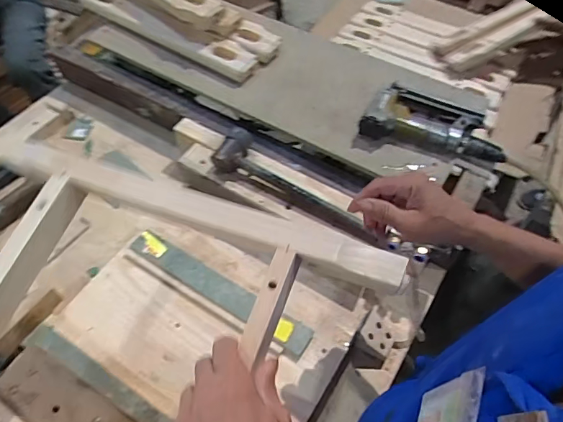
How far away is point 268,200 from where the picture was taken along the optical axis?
2.589 ft

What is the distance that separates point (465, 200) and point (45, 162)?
894 mm

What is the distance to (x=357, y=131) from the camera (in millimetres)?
804

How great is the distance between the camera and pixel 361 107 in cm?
83.0

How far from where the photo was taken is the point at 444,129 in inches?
30.65

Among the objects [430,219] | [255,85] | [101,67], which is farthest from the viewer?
[101,67]

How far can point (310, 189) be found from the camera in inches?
30.86

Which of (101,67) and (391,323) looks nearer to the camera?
(391,323)

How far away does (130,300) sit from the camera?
0.754 m

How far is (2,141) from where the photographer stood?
95.9 centimetres

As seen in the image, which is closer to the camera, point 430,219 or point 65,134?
point 430,219

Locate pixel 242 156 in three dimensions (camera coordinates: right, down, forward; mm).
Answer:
(-71, -99, 805)

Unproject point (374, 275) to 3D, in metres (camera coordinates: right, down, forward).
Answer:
(0.086, 0.060, 0.415)

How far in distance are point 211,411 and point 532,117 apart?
118.3 cm

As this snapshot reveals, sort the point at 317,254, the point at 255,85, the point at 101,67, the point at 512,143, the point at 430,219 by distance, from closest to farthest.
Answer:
the point at 317,254
the point at 430,219
the point at 255,85
the point at 101,67
the point at 512,143

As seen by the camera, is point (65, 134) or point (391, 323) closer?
point (391, 323)

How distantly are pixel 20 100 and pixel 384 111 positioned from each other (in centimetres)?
145.0

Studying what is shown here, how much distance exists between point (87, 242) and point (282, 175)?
0.388 metres

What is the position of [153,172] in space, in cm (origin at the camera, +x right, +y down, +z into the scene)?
(-26.8, -8.0, 93.1)

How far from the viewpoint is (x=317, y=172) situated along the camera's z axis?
81.2cm

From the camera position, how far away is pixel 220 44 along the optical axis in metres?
0.913

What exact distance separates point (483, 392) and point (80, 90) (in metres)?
1.105

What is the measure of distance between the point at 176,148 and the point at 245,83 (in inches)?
7.89
